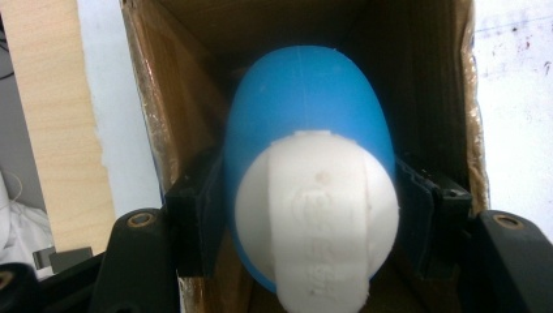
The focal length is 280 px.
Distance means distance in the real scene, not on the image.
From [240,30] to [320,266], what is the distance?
4.85 inches

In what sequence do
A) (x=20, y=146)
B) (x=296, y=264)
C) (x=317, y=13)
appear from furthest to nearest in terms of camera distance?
1. (x=20, y=146)
2. (x=317, y=13)
3. (x=296, y=264)

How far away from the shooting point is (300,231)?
60 mm

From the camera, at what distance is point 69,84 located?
26.9 centimetres

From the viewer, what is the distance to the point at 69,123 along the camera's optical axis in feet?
0.895

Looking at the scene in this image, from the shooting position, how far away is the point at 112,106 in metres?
0.259

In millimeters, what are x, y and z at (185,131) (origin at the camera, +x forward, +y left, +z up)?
(88, 28, 8)

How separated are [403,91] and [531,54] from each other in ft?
0.662

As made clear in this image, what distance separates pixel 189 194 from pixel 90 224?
10.78 inches

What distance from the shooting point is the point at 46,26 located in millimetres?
267

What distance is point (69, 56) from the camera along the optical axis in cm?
26.6

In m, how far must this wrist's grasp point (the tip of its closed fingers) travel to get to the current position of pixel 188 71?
0.065

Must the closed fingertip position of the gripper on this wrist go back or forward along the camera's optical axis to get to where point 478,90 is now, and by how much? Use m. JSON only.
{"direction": "forward", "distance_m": 0.126}

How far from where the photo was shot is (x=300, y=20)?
0.145 m

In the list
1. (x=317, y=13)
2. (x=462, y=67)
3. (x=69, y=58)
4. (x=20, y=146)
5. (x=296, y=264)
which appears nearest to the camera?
(x=296, y=264)

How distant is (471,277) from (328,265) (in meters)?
0.039

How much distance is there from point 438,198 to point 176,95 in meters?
0.090

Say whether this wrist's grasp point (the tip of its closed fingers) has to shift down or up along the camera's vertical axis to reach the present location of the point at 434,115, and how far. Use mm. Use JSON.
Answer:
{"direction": "up", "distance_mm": 22}

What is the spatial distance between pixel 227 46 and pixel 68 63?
0.664 feet

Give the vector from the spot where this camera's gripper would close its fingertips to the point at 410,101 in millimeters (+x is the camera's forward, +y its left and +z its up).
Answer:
(5, -47, 31)

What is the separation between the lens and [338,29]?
170 mm

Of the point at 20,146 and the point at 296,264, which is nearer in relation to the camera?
the point at 296,264

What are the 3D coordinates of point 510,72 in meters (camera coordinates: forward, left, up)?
(0.237, -0.197, 0.071)

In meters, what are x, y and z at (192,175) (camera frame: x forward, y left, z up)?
(0.080, 0.024, -0.005)

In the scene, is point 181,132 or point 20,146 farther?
point 20,146

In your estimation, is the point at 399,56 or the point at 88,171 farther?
the point at 88,171

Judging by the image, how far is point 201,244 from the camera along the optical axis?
0.237 ft
